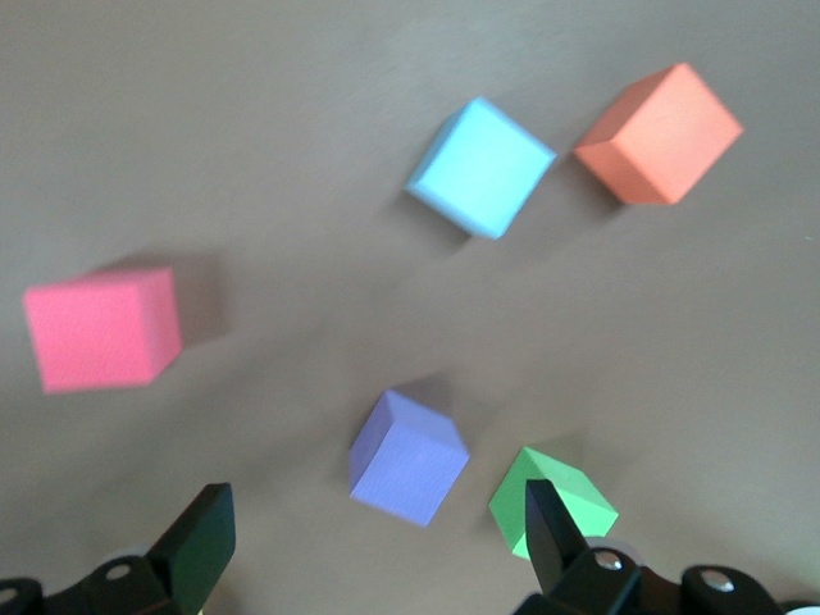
[request] With respect to the orange cube located at column 659, row 135, does the green cube located at column 511, row 504 appear down or up in the frame?
[reply] down
[request] The green cube located at column 511, row 504 is the target. Which way does the orange cube located at column 659, row 135 have to move in the image to reach it, right or left?
[reply] left
[request] Would moving the gripper left take it toward the light blue block located at column 482, row 165? Yes or no?
[reply] No.
[request] in the picture, is the light blue block located at column 482, row 165 down or up relative to the green cube located at column 511, row 504?
[reply] up
